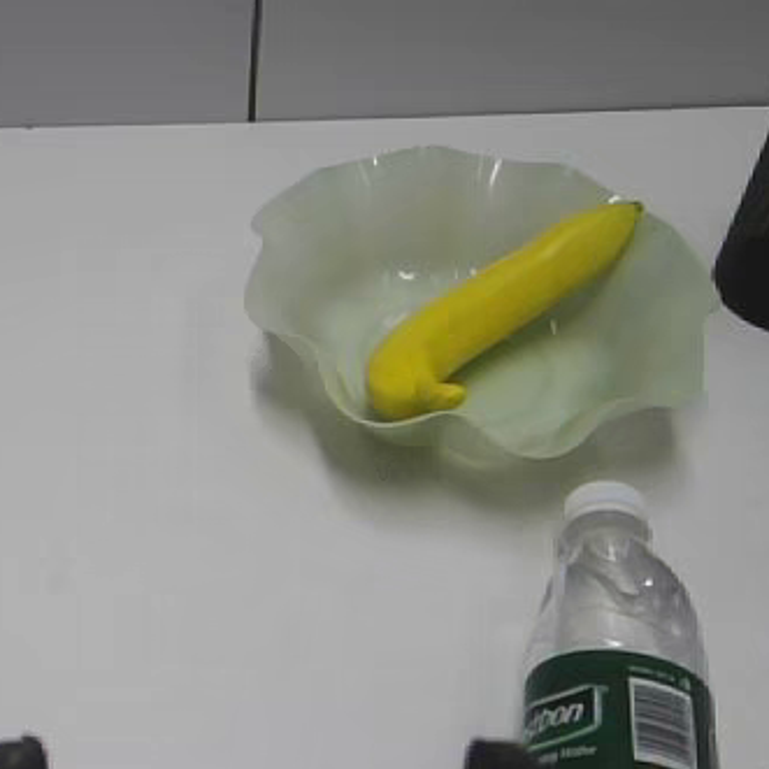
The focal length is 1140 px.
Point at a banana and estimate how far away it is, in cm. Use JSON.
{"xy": [521, 284], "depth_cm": 52.5}
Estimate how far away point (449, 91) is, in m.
0.701
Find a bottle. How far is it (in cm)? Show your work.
Pixel: (621, 721)
Edge pixels: (526, 711), (708, 692)
Apparent size = sqrt((708 - 526)**2 + (711 - 692)**2) = 183 px
Real size ~ 5.4 cm
Depth = focal length * real size / apparent size = 1140 * 5.4 / 183 = 33.6 cm
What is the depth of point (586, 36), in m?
0.688
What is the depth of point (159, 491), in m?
0.480
